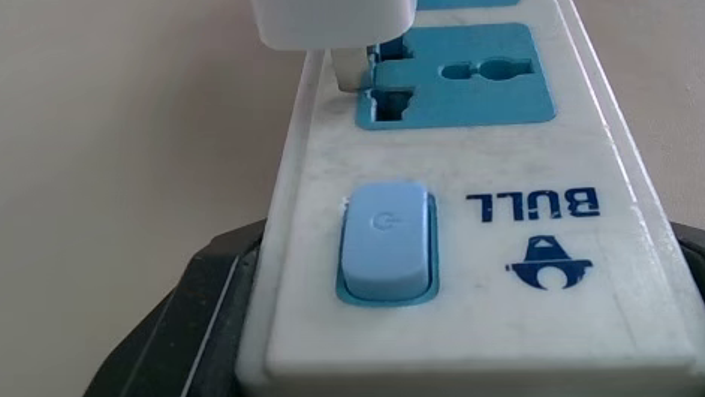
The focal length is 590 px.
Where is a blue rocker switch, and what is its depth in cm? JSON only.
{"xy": [386, 240], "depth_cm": 7.4}
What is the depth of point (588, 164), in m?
0.087
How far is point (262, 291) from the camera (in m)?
0.074
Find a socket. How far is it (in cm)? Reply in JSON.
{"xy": [458, 74], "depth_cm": 11.0}
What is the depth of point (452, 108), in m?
0.099
